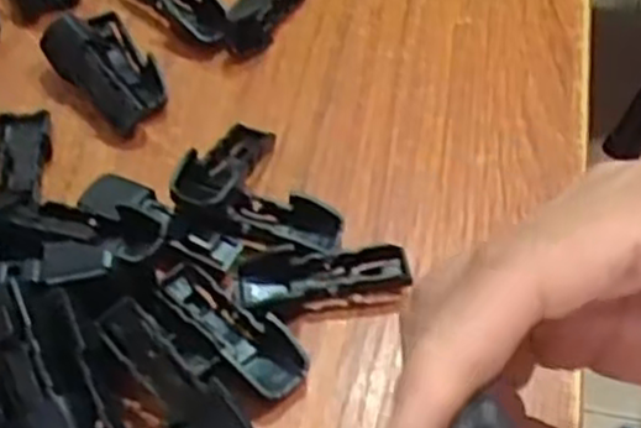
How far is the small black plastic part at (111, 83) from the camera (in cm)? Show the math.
Edges: (61, 15), (150, 120)
Actual size ≈ 4.7 cm
Size in the image = √((150 - 61)² + (120 - 15)²) = 138 px
Focal length ≈ 920 px
Distance = focal length × actual size / size in the image = 920 × 4.7 / 138 = 31.3 cm
